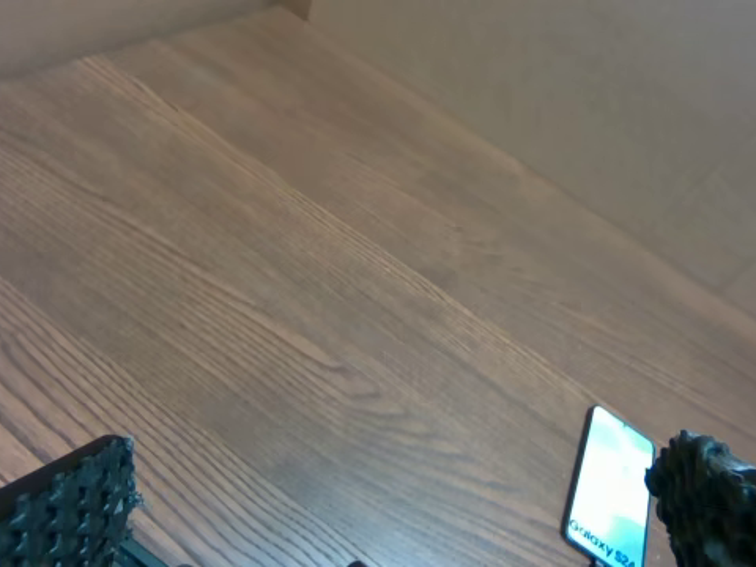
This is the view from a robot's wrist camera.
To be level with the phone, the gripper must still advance 23.8 centimeters.
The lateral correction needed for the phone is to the right.
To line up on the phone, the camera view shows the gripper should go down.
